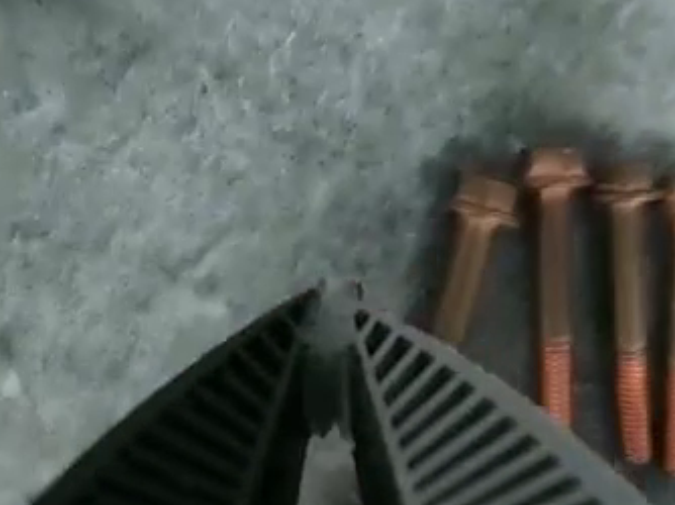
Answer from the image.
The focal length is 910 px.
**distance from camera to the bolts @ [556, 291] (centimeters)? A rough figure will do. Just the number.**
22

**Which is the more distant of the point at [536, 433] and the point at [243, 233]?**
point at [243, 233]

**The point at [554, 285] is how far from the camera (centimeters)? A rough figure will do. Just the number.**
22

**Looking at this photo, what's the depth of the point at [354, 136] (centimeters)? A rough figure will do. Just the number.**
22

**Is the point at [669, 338] more than 10 cm from where the picture was taken? Reply YES or NO.**
YES.

**How far away from the viewer does the point at [427, 99] sit (centimeters)? A rough figure will do. Just the number.**
22

